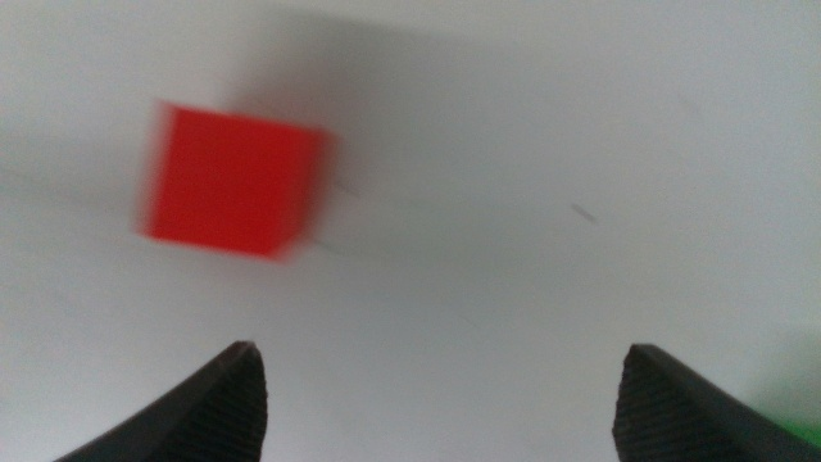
Shift needed to aim at the red cube, excluding any forward motion?
=> 6.4 centimeters left / 1.9 centimeters up
